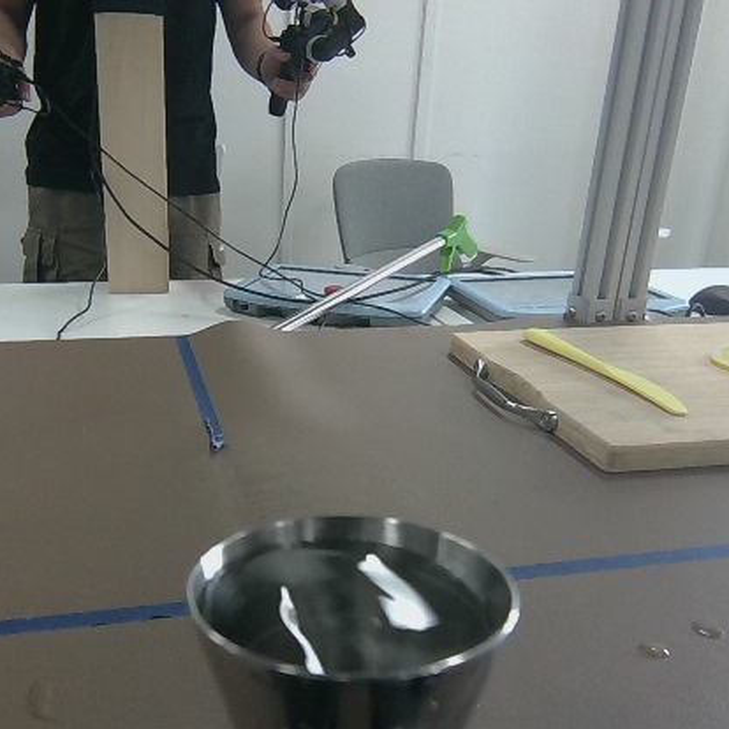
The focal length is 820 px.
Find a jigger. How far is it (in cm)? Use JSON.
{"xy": [353, 629], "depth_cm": 19.1}
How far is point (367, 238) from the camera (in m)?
2.295
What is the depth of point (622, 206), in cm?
71.5
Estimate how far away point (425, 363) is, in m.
0.650
